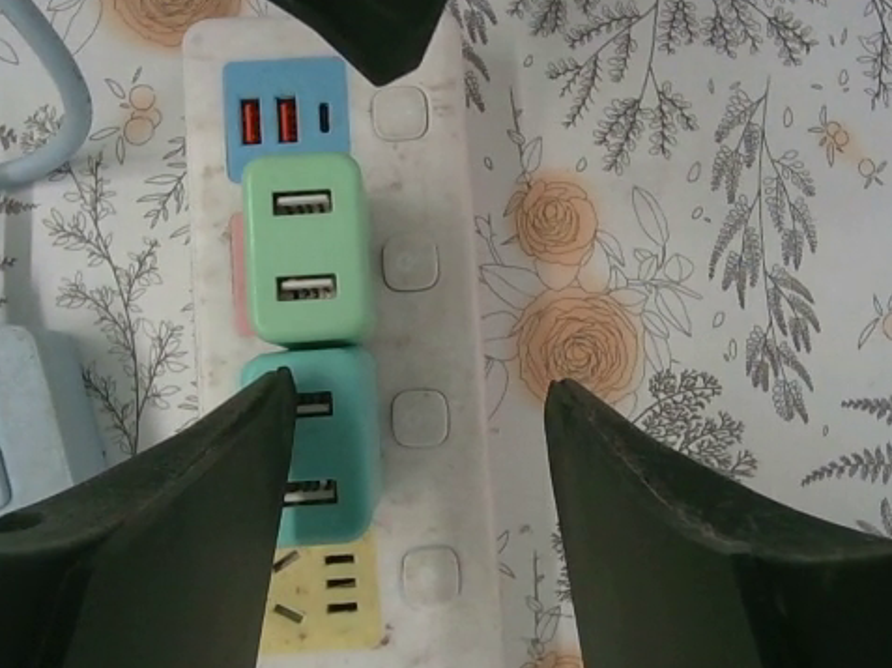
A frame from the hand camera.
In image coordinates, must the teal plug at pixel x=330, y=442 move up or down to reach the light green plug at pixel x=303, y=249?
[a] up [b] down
a
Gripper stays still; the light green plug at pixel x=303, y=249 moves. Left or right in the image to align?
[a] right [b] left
a
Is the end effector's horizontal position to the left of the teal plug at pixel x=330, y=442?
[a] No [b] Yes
a
